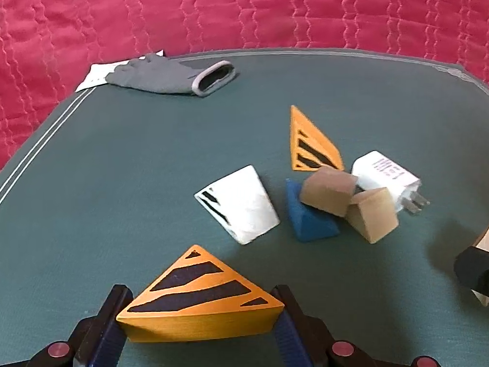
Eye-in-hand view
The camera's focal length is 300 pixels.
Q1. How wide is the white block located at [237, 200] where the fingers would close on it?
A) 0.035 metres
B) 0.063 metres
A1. A)

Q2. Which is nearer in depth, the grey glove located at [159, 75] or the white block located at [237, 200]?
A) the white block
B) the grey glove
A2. A)

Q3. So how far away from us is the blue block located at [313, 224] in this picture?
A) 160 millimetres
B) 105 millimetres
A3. A)

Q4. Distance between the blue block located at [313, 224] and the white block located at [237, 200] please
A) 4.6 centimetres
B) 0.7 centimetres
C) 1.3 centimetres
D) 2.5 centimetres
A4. A)

